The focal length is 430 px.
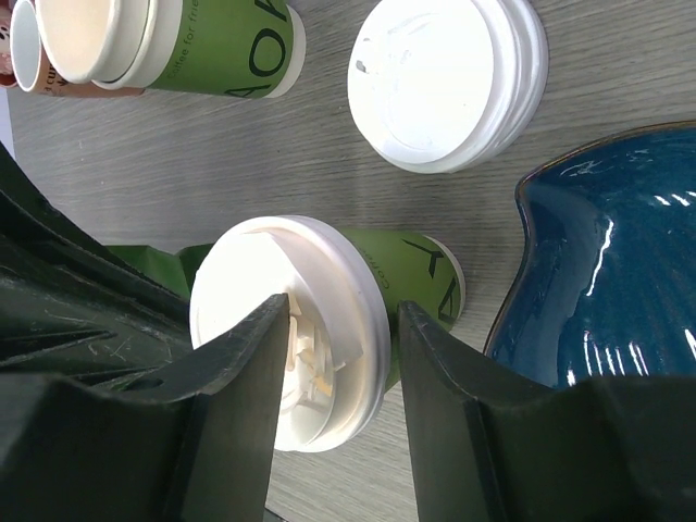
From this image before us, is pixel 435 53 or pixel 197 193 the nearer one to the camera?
pixel 435 53

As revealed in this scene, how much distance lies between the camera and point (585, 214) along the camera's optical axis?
6.59 inches

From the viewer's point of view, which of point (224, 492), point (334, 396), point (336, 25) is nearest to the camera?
point (224, 492)

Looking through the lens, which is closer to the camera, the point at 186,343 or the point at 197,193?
the point at 186,343

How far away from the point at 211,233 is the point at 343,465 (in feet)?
0.690

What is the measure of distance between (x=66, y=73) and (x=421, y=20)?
17.1cm

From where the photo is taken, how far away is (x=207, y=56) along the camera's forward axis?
219 millimetres

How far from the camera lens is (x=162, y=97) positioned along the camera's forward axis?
38.1cm

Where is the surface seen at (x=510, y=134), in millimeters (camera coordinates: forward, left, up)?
(195, -74, 58)

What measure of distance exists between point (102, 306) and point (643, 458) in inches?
6.61

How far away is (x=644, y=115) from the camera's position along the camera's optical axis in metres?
0.171

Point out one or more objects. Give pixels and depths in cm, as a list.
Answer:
- glossy blue dish [609, 283]: 17.5 cm
- white lid [326, 261]: 14.2 cm

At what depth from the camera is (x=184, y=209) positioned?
1.247 feet

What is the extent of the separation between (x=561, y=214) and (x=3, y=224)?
20.9 centimetres

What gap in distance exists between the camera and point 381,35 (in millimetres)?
203

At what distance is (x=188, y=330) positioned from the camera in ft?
0.599

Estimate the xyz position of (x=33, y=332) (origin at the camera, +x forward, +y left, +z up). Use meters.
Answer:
(0.153, 0.115, -0.026)

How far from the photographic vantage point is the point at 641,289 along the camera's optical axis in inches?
6.68
